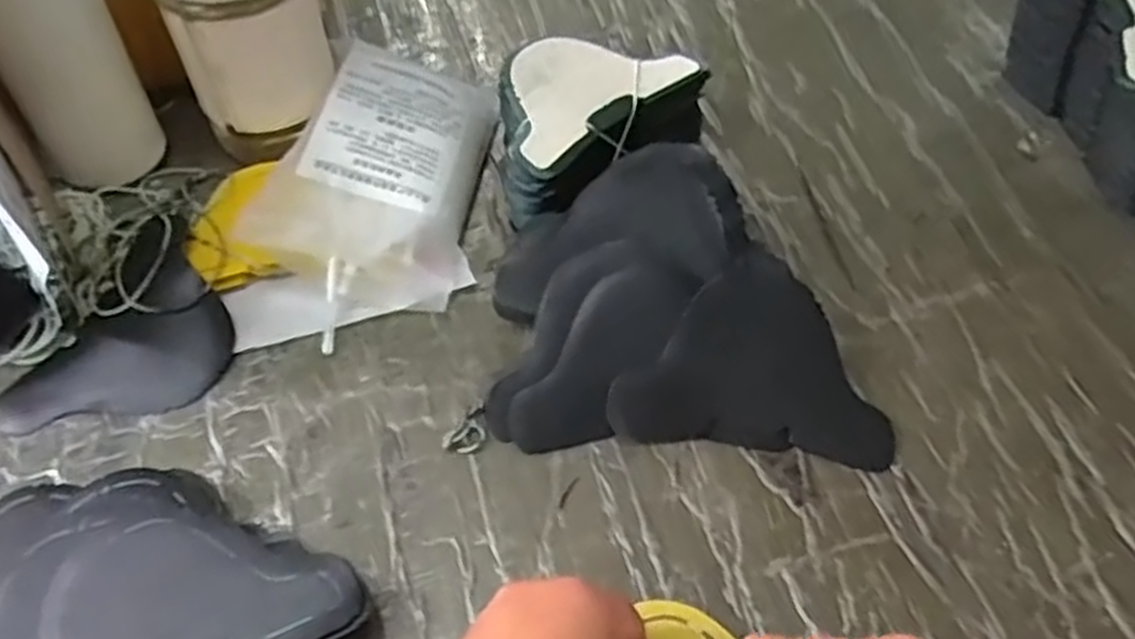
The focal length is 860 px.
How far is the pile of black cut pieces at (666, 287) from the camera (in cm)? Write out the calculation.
Edges: (485, 419), (887, 419)
Real span: about 20.5 cm
Span in the image = 887 - 485 = 402 px
Depth = focal length * real span / span in the image = 860 * 20.5 / 402 = 43.9 cm
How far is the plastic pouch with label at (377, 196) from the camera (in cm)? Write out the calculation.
Edges: (357, 40), (357, 320)
Real span: about 16.1 cm
Span in the image = 320 - 40 = 280 px
Depth = focal length * real span / span in the image = 860 * 16.1 / 280 = 49.5 cm
